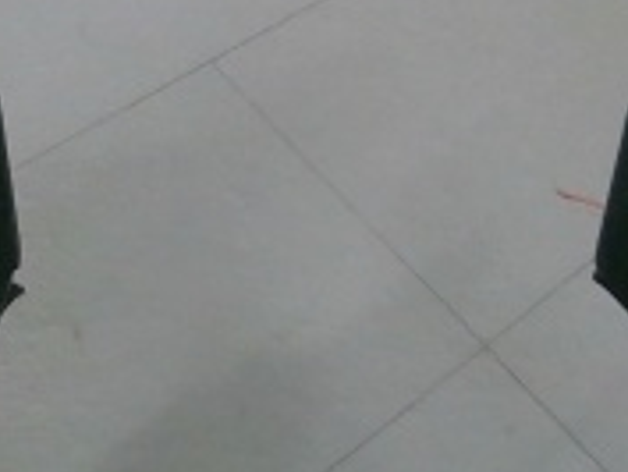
Could you tell me how far apart the spot at (186, 346) and the spot at (441, 406) really are? (Unit: meters)
0.048
Could you tell me how far apart the spot at (90, 186) and the spot at (221, 207) really are? (Unit: meters)
0.029
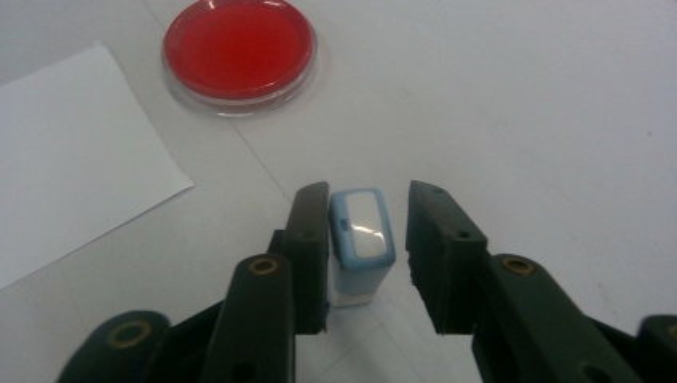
Could you tell me how far apart the spot at (273, 177) and the spot at (334, 238) really are? (Unit: meters)
0.082
Could you tell me how far apart the spot at (186, 181) and the spot at (669, 243) really are? (Unit: meters)
0.223
